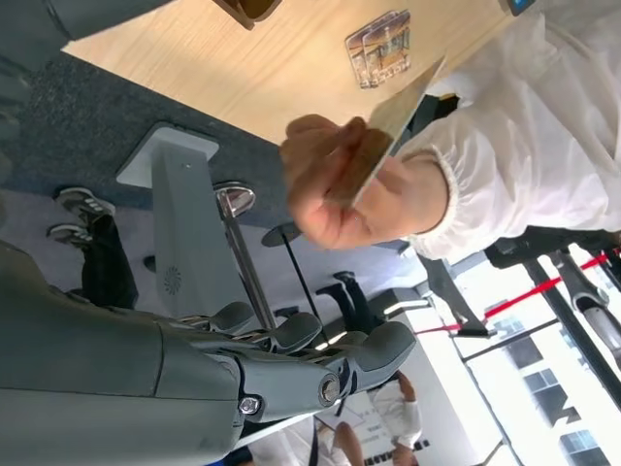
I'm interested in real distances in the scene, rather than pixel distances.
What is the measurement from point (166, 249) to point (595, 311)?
159.5 cm

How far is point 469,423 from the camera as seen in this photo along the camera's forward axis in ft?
16.475

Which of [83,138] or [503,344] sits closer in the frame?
[83,138]

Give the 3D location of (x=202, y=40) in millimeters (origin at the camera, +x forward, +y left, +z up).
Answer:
(351, 92, 164)

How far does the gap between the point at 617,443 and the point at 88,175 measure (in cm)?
564.4

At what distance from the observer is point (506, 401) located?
5301mm

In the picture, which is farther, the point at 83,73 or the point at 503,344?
the point at 503,344

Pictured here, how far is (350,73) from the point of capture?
46.2 centimetres

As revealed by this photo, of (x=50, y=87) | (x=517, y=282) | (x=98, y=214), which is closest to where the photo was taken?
(x=50, y=87)

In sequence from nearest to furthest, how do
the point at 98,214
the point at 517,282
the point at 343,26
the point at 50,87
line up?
the point at 343,26
the point at 50,87
the point at 98,214
the point at 517,282

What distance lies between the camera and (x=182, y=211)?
4.380 feet

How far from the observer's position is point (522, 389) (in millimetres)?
5238

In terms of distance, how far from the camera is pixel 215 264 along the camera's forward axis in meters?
1.319

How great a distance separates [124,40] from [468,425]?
18.403 ft

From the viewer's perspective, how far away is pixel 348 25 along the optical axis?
15.91 inches

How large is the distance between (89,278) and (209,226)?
0.546m

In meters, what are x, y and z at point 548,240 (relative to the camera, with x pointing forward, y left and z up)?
(0.980, -0.539, -0.017)

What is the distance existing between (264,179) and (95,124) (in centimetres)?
83.7

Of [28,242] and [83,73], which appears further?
[28,242]

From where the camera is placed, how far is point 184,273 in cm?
125.2

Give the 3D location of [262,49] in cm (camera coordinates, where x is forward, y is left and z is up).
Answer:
(38.6, 4.5, 17.0)

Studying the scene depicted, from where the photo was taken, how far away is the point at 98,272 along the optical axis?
58.38 inches

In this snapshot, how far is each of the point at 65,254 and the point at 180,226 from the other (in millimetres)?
867
